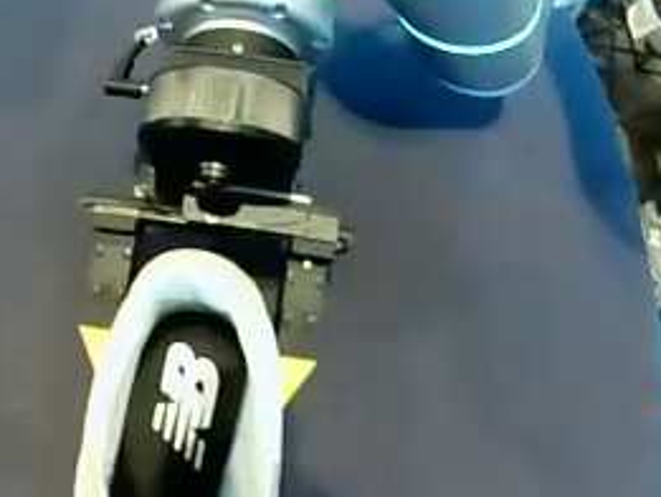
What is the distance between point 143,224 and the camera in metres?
0.260

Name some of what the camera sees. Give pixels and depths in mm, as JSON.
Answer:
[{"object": "black insole", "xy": [183, 409], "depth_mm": 250}]

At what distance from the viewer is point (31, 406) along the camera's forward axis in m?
0.265

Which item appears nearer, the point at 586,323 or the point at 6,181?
the point at 6,181

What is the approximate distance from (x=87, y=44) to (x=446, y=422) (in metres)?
0.391

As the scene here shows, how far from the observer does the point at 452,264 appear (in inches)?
14.26

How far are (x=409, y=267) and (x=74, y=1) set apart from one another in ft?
1.204

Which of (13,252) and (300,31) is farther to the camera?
(13,252)

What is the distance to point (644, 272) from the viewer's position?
0.409m

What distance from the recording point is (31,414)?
0.264 metres

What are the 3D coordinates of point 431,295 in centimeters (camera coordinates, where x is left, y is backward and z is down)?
(-6.7, -34.9, 2.8)

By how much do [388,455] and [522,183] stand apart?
0.784 feet

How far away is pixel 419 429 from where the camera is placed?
309 millimetres

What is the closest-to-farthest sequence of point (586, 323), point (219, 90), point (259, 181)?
point (219, 90) → point (259, 181) → point (586, 323)

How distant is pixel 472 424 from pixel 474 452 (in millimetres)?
17

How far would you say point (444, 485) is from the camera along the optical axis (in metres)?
0.298

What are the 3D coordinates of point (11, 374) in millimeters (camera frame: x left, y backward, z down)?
(188, -271, 68)

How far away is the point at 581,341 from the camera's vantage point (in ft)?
1.192
